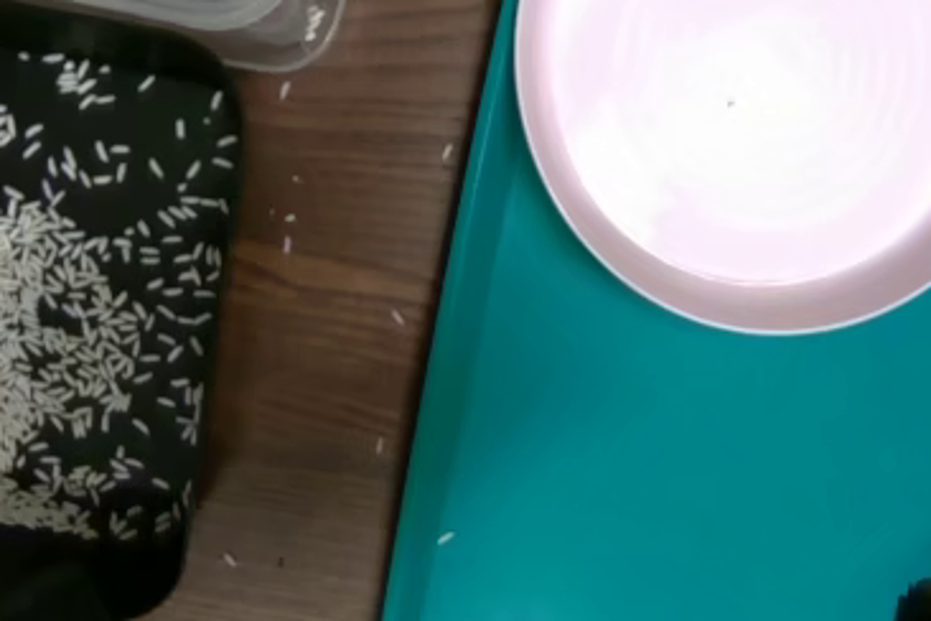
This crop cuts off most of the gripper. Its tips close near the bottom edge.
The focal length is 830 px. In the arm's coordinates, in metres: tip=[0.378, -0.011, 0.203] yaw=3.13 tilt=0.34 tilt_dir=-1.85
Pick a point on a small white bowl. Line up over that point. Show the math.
Small white bowl: at (792, 8)
Where the gripper would land: (446, 341)
Error right in the picture ~ 0.120 m
Error up in the picture ~ 0.118 m
Picture right, in the arm's axes = (cos(yaw), sin(yaw)) = (cos(3.13), sin(3.13)) = (-1.000, 0.012)
Picture up, in the arm's axes = (-sin(yaw), cos(yaw)) = (-0.012, -1.000)
Move = error right * picture right + error up * picture up = 0.120 * (-1.000, 0.012) + 0.118 * (-0.012, -1.000) = (-0.121, -0.117) m
Goal = tip + move = (0.378, -0.011) + (-0.121, -0.117) = (0.257, -0.128) m
Length of the move = sqrt((-0.121)**2 + (-0.117)**2) = 0.168 m
Lined up before the move (within 0.02 m)? 0.168 >= 0.02, so no
